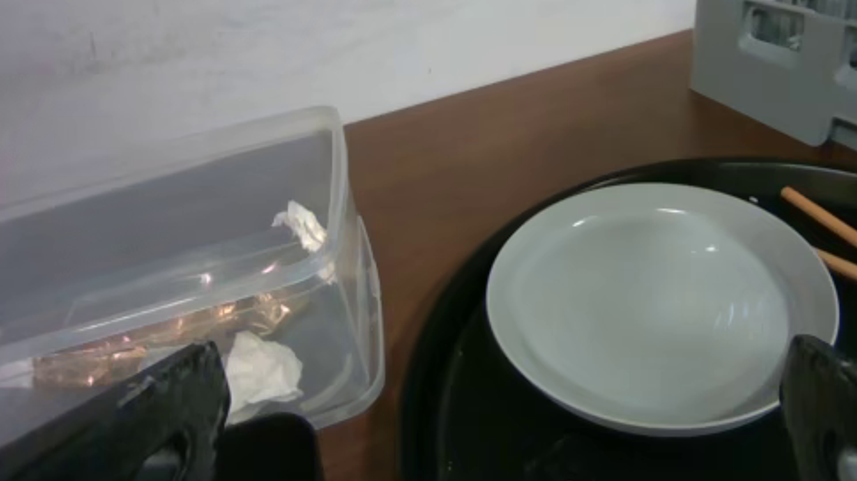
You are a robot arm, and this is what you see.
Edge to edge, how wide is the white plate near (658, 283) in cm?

About 18.2 cm.

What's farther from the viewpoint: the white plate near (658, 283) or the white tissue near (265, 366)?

The white plate.

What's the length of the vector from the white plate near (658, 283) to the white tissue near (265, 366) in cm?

About 22.3 cm.

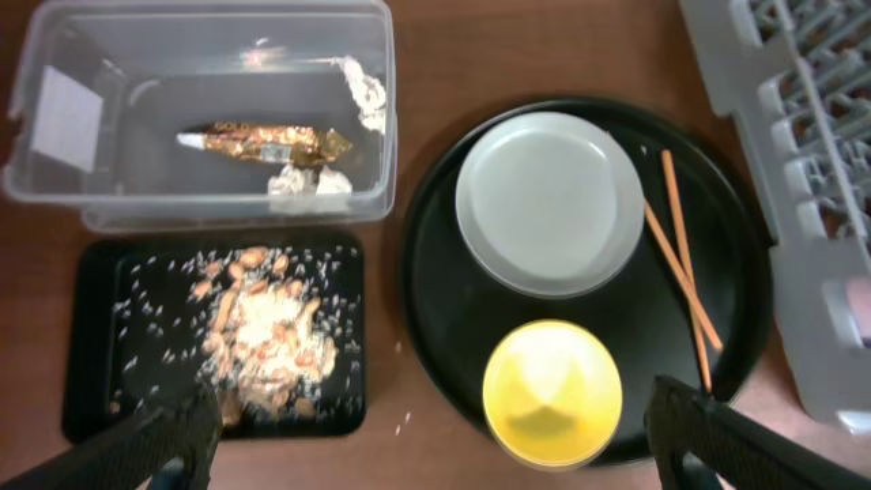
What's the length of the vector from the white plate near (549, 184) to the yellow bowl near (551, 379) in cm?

About 19.3 cm.

